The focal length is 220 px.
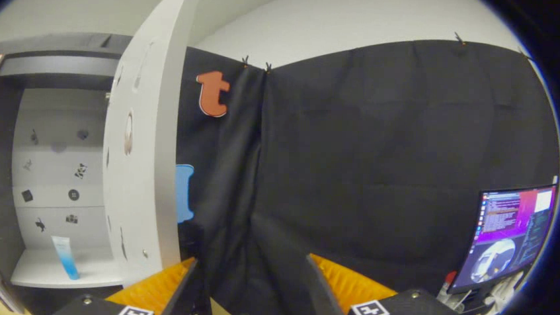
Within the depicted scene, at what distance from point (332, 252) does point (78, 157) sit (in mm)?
1007

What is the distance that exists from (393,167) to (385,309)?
0.73 metres

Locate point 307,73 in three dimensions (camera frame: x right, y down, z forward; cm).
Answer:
(14.4, -47.9, 99.8)

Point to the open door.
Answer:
(141, 161)

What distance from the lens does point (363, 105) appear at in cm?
79.9

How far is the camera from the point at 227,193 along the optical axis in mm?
1010

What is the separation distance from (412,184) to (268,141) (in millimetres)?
707

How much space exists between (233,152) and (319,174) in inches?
17.14

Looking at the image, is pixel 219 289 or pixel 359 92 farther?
pixel 219 289

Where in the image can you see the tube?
(65, 257)

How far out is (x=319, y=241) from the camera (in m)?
0.83

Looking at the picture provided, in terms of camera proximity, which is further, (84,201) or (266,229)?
(266,229)

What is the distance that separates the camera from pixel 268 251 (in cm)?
96.6

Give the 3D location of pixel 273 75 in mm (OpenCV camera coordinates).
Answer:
(-25, -541, 1170)

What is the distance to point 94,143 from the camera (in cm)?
50.5

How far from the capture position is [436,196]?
0.58 metres

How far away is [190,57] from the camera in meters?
0.94

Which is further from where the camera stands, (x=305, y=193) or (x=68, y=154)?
(x=305, y=193)

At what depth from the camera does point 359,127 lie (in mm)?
799
